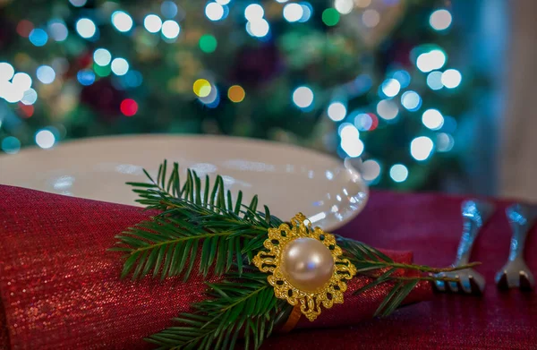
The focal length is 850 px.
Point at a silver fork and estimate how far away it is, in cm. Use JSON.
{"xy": [464, 250], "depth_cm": 44.0}
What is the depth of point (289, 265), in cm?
33.8
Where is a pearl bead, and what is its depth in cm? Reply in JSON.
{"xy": [307, 264], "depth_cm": 33.7}
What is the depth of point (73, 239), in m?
0.332
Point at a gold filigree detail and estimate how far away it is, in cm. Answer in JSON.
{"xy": [282, 281], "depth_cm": 34.0}
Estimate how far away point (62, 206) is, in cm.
34.5
